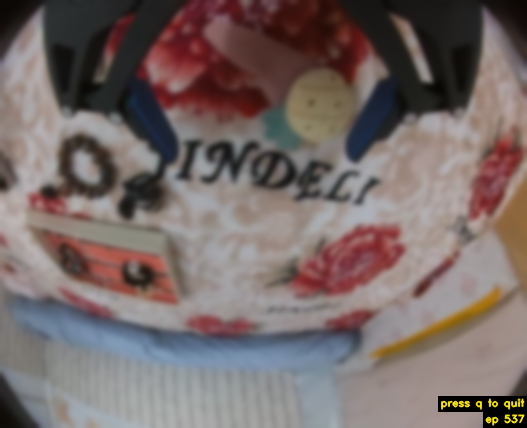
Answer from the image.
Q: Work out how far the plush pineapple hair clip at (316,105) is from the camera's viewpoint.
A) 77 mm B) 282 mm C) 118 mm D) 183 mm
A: C
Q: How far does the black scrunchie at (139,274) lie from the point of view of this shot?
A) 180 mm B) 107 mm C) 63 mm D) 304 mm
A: D
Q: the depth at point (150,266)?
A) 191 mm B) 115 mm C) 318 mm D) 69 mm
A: C
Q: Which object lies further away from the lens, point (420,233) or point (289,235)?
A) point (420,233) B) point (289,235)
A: A
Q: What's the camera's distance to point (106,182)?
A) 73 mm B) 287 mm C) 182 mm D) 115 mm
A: C
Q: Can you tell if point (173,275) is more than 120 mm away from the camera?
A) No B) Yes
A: B
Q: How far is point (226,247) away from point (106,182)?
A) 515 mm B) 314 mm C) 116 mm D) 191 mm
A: D
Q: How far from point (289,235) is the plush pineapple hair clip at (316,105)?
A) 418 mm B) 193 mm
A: B
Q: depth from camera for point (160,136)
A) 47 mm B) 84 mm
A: B
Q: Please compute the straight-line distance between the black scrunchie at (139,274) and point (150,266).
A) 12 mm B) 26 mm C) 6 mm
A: B
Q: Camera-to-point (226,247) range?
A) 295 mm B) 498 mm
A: A
